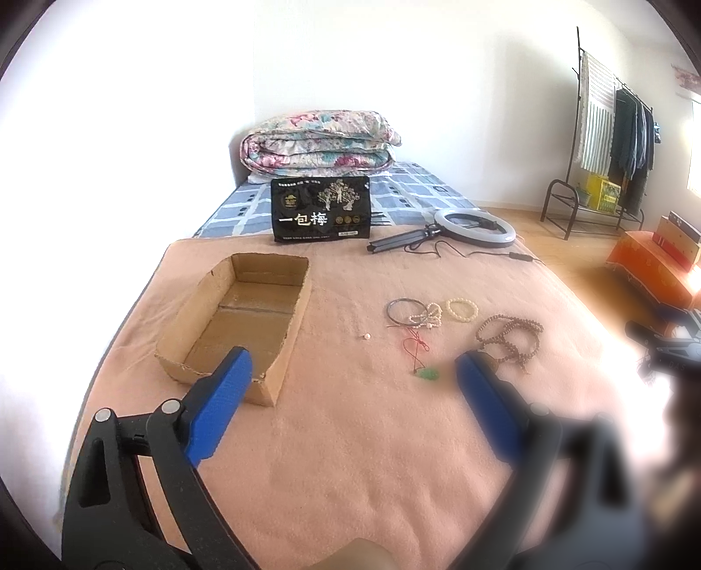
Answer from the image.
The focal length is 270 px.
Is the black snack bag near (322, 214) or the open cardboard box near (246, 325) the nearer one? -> The open cardboard box.
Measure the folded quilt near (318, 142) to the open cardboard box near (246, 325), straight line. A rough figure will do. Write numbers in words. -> Ninety-nine centimetres.
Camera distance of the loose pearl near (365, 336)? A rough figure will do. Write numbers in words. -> Thirty-nine centimetres.
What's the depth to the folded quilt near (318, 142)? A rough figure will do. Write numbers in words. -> One hundred twelve centimetres.
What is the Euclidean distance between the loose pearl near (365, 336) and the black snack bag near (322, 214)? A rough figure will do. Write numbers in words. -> Thirty-four centimetres.
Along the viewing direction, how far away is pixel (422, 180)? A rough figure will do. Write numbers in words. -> One hundred twenty-five centimetres.
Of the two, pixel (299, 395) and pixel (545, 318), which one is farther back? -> Pixel (545, 318).
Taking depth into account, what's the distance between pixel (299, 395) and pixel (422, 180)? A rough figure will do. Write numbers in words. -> One hundred twenty centimetres.
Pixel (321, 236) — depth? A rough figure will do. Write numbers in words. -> Sixty-three centimetres.
